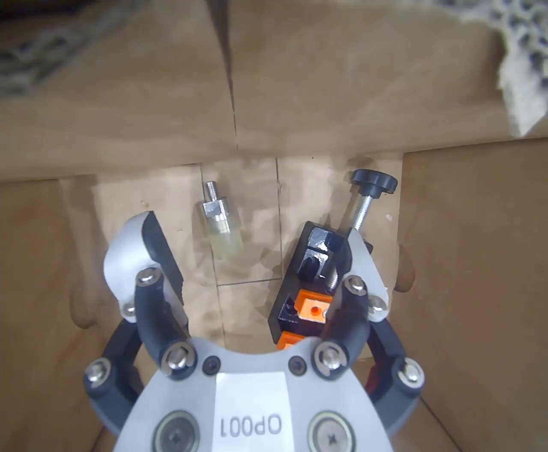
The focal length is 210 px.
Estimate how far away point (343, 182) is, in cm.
17.6
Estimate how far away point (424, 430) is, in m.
0.147
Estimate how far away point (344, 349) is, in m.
0.064
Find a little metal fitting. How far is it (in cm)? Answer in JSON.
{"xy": [221, 221], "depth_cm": 15.7}
